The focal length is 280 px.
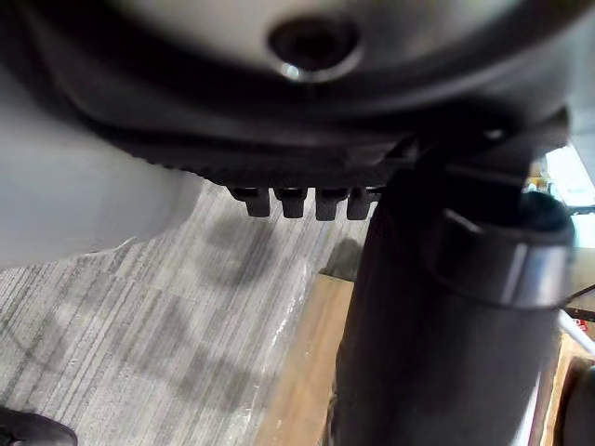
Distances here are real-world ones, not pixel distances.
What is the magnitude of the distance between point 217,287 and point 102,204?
0.559 metres

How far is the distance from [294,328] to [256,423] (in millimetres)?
245

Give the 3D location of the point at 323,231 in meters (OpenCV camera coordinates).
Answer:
(0.034, -0.019, 0.788)

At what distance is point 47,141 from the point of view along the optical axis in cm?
7.1

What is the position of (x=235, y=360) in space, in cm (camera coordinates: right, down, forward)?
(-18.0, 29.2, 66.5)

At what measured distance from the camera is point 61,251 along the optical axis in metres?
0.110

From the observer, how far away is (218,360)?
25.22 inches

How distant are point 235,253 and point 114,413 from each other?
1.260 feet

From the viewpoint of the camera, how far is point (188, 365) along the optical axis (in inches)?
23.85

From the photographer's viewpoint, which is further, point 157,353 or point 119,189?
point 157,353

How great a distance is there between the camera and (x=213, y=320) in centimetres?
63.1

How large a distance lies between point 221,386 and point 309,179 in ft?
2.308

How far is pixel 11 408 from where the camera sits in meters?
0.455

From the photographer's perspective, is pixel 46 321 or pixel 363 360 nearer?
pixel 363 360

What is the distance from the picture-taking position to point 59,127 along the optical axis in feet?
0.207

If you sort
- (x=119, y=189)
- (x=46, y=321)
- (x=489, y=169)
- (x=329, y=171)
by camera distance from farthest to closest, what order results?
(x=46, y=321) > (x=119, y=189) > (x=329, y=171) > (x=489, y=169)

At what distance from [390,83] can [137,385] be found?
0.701 m

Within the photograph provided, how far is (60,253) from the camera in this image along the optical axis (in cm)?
11.1

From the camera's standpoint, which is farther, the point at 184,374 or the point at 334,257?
the point at 334,257

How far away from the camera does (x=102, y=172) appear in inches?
3.65

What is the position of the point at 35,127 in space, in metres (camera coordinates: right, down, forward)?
(-0.063, -0.025, 0.062)

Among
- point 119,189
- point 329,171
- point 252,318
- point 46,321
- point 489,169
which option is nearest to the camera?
point 489,169
